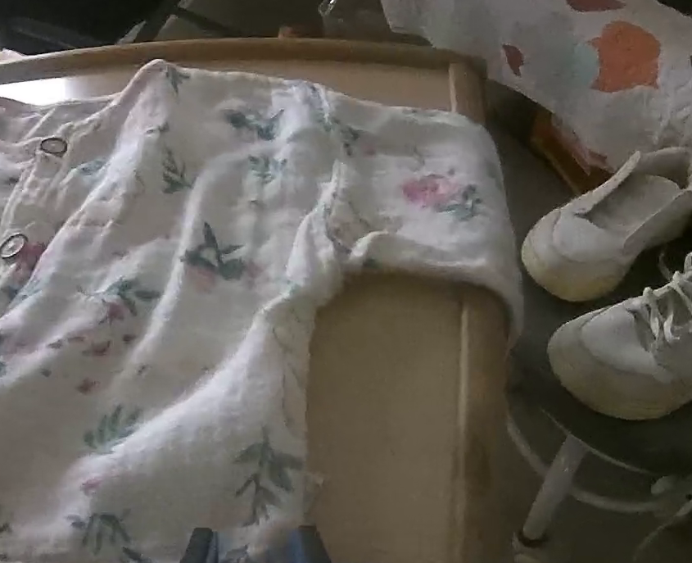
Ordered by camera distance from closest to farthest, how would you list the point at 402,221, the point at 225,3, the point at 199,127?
1. the point at 402,221
2. the point at 199,127
3. the point at 225,3

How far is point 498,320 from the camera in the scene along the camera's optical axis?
0.22 m

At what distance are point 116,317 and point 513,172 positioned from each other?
0.95 metres

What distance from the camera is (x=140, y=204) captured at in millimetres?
253

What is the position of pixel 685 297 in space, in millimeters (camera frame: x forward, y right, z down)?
(428, 268, 0)

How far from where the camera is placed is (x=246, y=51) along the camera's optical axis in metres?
0.37

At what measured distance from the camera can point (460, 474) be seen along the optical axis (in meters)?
0.18

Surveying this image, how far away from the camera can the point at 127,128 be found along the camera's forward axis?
0.29 m

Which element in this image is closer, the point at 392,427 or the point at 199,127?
the point at 392,427

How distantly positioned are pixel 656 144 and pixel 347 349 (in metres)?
0.52

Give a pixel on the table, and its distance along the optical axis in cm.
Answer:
(396,424), 19.2 cm

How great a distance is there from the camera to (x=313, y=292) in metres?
0.21

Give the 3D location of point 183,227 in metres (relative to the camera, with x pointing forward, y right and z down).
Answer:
(0.243, -0.065, -0.023)

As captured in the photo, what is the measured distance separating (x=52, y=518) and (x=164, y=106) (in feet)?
0.68

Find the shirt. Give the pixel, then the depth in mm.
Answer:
[101,342], 205 mm

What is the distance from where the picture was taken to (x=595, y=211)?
51.9 centimetres

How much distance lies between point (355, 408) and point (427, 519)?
44 mm

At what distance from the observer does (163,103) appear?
0.960 feet

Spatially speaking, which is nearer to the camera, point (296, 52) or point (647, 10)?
point (296, 52)
